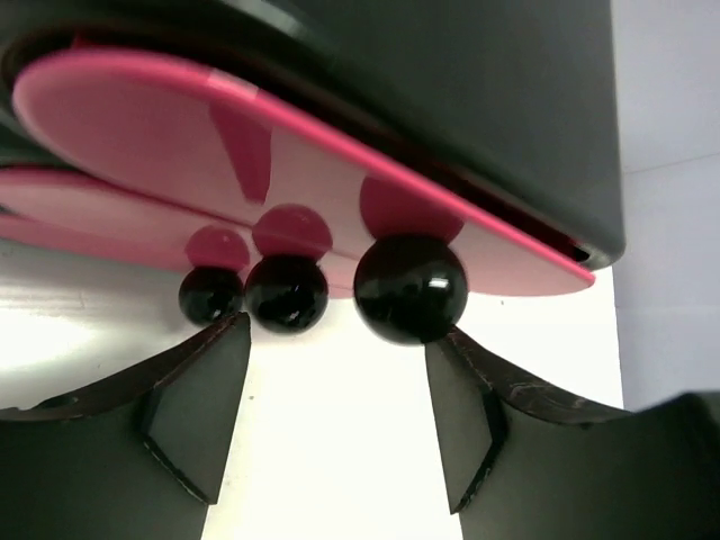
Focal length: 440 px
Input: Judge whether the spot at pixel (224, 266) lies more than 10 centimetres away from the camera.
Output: yep
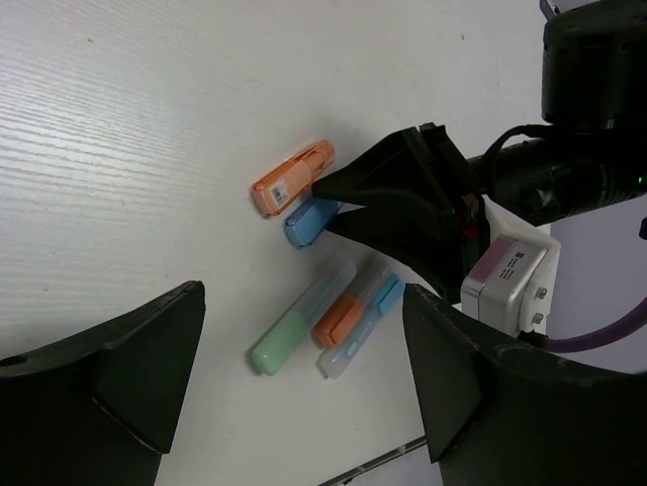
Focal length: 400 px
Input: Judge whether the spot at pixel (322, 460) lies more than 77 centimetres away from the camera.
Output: nope
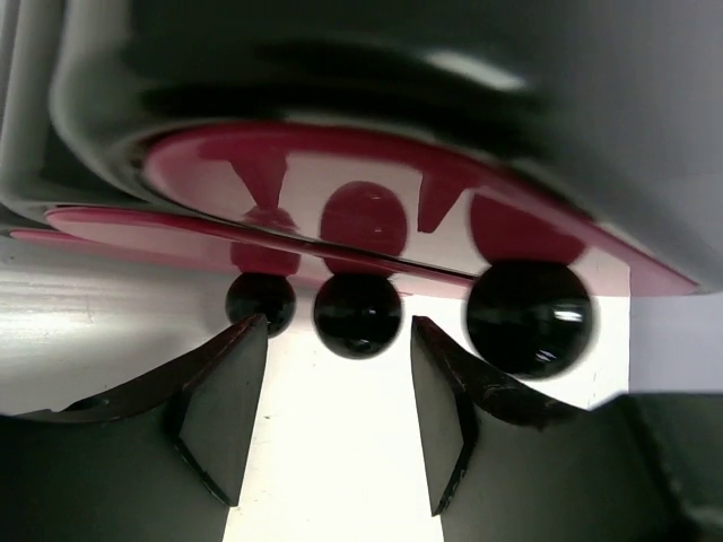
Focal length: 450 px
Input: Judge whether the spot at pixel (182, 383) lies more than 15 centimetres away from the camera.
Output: nope
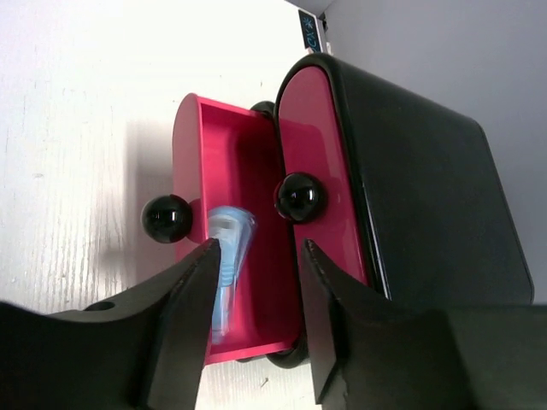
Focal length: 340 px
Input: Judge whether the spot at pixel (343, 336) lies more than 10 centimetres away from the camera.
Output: nope
